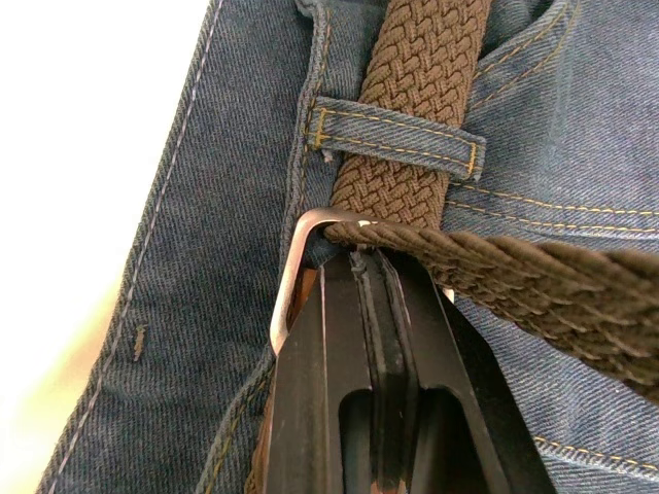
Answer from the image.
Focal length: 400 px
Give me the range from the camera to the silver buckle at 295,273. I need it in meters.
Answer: 0.092 meters
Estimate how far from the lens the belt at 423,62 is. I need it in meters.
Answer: 0.102 meters
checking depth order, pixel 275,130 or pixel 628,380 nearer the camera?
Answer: pixel 628,380
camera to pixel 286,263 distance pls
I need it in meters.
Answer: 0.093 meters
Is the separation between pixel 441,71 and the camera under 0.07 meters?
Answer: nope
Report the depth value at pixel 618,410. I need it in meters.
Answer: 0.109 meters
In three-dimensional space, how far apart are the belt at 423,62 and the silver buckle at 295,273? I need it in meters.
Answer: 0.062 meters
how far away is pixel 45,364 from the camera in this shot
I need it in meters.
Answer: 0.087 meters
